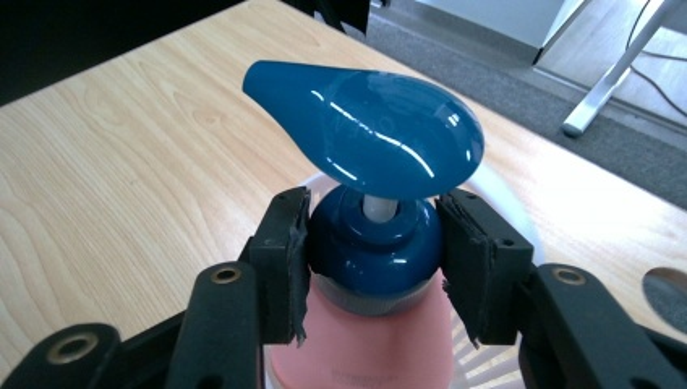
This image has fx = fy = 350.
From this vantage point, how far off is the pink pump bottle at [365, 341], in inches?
3.5
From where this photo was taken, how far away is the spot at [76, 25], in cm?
80.8
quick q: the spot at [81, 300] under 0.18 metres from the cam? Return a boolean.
False
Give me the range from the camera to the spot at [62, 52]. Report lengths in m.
0.820
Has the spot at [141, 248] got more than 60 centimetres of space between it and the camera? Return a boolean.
False
